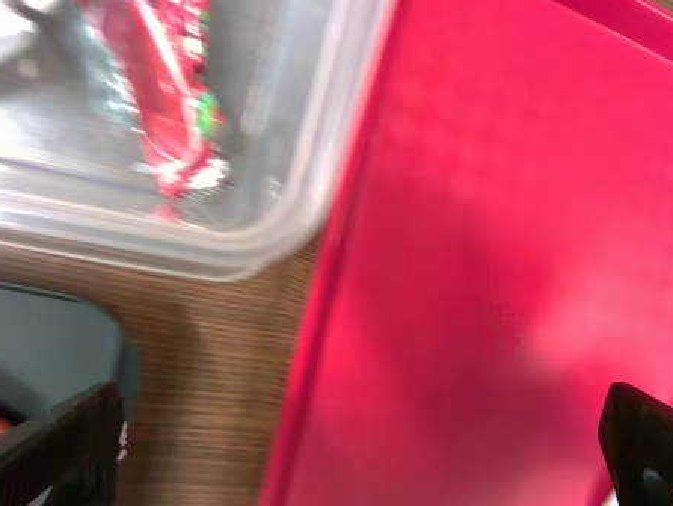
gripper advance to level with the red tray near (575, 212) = 16.1 centimetres
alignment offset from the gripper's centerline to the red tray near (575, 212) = right by 10.8 centimetres, then down by 2.8 centimetres
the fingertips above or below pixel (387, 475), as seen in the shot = above
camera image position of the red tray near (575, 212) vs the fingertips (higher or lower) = higher
